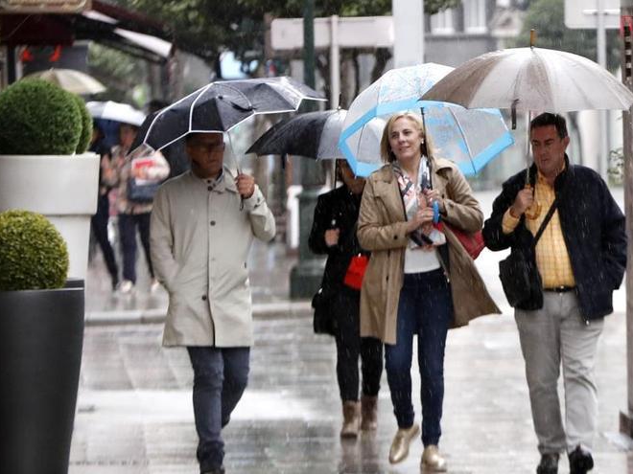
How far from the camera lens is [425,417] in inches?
703

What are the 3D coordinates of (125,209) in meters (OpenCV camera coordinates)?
(-2.17, -0.32, 40.98)

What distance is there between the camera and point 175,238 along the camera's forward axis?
1719 centimetres

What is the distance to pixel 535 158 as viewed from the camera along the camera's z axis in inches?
651

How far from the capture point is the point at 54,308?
1539cm

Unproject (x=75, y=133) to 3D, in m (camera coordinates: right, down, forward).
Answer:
(-1.26, -0.54, 18.84)

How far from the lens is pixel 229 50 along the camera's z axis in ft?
194

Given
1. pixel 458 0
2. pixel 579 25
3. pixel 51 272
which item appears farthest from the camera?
pixel 458 0

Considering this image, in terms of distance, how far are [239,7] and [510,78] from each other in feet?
125

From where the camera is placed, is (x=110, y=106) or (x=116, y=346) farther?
(x=110, y=106)

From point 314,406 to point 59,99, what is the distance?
4835 mm

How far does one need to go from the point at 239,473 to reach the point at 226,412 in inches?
12.8

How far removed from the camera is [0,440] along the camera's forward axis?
15337mm

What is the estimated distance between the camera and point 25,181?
18338 millimetres

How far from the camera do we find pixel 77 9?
2492 cm

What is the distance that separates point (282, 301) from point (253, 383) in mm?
13161

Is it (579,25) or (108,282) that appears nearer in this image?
(579,25)

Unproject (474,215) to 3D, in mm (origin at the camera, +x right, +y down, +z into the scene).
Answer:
(763, -102, 17449)

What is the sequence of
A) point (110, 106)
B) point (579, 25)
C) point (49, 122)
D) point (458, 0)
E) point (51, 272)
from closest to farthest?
point (51, 272)
point (49, 122)
point (579, 25)
point (110, 106)
point (458, 0)

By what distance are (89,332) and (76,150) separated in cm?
1389

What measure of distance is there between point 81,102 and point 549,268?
3.74 m

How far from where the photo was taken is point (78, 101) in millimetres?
18852

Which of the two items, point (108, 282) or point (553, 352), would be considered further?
point (108, 282)
